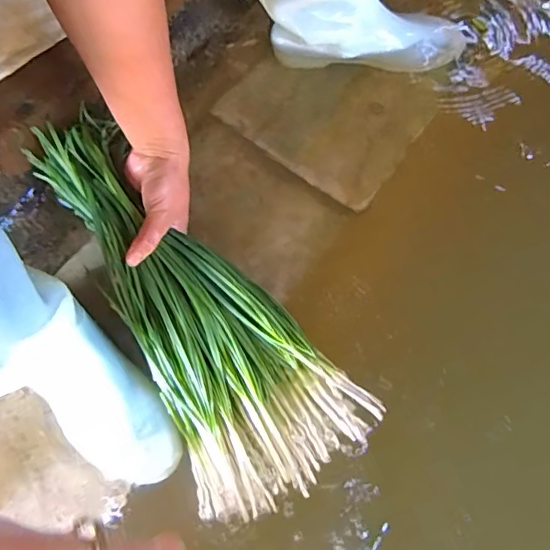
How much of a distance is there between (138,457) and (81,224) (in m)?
0.27

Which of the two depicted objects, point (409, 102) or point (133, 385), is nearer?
point (133, 385)

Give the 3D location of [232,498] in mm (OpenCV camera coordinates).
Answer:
(-39, 205, 456)

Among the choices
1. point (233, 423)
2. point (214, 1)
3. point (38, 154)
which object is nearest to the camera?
point (233, 423)

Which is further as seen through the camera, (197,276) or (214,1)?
(214,1)

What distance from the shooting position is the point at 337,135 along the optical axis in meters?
0.62

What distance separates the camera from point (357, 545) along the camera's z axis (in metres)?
0.44

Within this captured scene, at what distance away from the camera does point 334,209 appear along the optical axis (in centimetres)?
59.3

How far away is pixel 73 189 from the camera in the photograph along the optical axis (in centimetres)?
51.5

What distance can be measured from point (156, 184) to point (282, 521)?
33.9cm

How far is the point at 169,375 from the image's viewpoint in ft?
1.56

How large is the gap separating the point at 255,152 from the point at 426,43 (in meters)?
0.26

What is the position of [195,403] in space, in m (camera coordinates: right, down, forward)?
(-0.075, 0.121, 0.470)

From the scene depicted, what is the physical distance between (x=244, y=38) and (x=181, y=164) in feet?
0.78

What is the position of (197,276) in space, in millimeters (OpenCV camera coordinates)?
(-77, 2, 492)

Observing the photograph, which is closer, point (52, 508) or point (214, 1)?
point (52, 508)

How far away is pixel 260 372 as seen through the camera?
1.596 feet

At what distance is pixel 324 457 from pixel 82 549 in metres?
0.23

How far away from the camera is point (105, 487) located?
1.649 ft

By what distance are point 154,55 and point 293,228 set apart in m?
0.25

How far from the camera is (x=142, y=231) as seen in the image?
0.48 m

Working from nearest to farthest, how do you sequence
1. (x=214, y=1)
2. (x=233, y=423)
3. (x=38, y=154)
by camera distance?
(x=233, y=423) < (x=38, y=154) < (x=214, y=1)

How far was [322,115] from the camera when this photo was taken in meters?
0.63
